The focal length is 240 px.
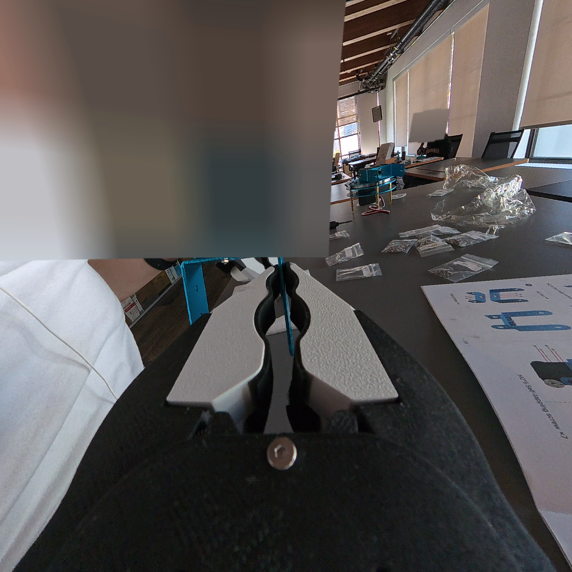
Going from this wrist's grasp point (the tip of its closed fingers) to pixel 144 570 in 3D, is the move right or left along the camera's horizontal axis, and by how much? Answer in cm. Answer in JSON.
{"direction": "left", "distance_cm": 2.0}

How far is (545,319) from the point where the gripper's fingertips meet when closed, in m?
0.220

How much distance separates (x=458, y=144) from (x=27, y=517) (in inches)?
195.50

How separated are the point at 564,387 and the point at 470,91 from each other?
6.753 metres

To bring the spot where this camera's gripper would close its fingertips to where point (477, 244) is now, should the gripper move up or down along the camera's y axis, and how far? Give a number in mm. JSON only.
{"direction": "up", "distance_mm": 45}

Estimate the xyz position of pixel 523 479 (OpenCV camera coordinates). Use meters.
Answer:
(0.118, 0.096, 0.119)

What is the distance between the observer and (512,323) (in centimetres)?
20.0

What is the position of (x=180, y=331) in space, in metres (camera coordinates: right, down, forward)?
(-1.079, 0.461, 2.451)

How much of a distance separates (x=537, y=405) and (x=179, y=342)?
0.195 meters

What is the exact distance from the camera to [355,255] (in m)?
0.383

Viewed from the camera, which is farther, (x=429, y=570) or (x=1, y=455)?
(x=1, y=455)

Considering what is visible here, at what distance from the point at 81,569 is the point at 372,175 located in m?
0.623

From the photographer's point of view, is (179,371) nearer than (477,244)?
Yes

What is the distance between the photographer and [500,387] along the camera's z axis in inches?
5.92

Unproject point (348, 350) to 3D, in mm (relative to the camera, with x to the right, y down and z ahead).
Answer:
(20, 21, 79)

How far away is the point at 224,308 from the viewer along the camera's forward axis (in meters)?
0.097

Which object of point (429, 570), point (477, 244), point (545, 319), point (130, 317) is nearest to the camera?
point (429, 570)

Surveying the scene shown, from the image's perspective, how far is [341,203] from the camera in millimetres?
774

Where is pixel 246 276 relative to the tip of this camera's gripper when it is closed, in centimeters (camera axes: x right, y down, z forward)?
(-5.3, 0.1, 17.8)

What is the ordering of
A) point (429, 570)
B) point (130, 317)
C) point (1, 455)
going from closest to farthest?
point (429, 570) < point (1, 455) < point (130, 317)

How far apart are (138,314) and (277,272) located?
322.8 cm

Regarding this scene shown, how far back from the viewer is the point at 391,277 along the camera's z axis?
1.034ft

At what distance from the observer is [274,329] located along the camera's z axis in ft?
0.880

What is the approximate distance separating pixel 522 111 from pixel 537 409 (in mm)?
5718

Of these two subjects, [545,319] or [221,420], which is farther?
[545,319]

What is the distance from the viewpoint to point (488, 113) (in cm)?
418.5

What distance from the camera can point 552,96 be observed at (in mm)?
3290
